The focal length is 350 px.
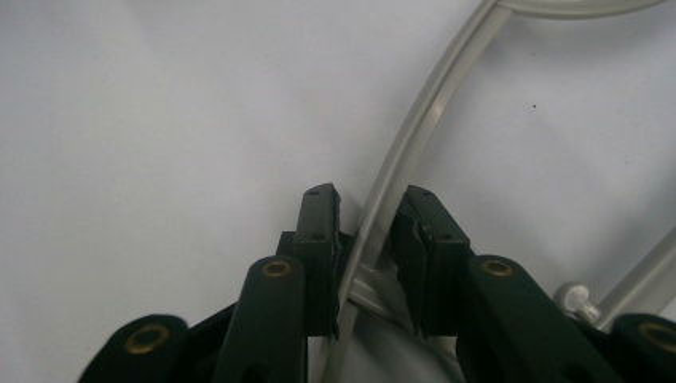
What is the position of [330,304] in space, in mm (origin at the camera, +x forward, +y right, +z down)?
(72, -1, 23)

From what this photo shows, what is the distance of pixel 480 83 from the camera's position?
0.414ft

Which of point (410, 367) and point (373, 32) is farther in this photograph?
point (373, 32)

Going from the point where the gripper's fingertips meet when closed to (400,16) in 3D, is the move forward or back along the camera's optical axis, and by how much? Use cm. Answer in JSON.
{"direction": "forward", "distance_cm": 2.3}

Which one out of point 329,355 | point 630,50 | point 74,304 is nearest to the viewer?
point 329,355

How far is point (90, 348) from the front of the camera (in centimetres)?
10.5

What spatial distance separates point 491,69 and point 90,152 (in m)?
0.15

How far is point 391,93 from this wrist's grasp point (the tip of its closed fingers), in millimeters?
45

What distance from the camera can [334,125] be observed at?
12.3cm

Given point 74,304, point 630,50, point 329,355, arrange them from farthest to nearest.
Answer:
point 630,50 > point 74,304 > point 329,355

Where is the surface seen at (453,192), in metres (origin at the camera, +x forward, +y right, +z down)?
(0.116, 0.039, 0.000)

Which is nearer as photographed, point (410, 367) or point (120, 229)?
point (410, 367)

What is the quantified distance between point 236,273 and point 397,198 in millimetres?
57

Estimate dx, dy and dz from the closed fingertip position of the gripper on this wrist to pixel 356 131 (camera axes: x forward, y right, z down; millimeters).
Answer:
(10, -2, -27)

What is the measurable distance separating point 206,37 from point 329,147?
0.07 metres

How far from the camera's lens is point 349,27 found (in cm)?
13.4

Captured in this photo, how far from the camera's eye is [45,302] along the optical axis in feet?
0.36

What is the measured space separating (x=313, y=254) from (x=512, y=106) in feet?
0.32

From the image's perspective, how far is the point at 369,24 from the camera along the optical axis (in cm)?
13.4

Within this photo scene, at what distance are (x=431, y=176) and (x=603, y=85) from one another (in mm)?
74

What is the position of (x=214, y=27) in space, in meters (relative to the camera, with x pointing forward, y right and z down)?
(0.135, -0.048, -0.064)

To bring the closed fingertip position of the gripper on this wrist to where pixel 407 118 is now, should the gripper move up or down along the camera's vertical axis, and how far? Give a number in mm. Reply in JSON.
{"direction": "up", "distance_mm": 30}

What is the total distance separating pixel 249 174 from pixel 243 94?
31 mm

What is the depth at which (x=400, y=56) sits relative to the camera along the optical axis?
13.0 cm

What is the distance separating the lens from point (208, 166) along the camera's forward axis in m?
0.12

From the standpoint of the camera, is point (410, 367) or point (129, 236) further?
point (129, 236)

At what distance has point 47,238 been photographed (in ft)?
0.37
